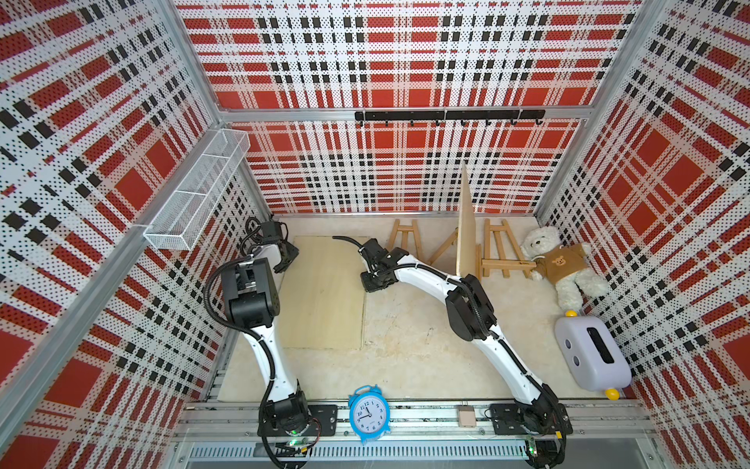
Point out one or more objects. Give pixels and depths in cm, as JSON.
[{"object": "lavender toy toaster", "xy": [590, 351], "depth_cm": 77.3}, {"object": "white teddy bear brown hoodie", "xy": [565, 266], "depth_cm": 96.9}, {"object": "white wire mesh basket", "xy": [179, 225], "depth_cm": 69.2}, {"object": "blue alarm clock", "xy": [369, 409], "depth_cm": 74.7}, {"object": "yellow small ball", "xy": [612, 394], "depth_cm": 74.1}, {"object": "black hook rail", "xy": [410, 115], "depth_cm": 89.5}]
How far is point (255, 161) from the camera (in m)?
1.064
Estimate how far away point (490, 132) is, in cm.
99.0
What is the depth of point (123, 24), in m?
0.610
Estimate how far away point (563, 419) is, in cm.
74.7
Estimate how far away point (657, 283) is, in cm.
72.2
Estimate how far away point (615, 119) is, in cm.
85.4
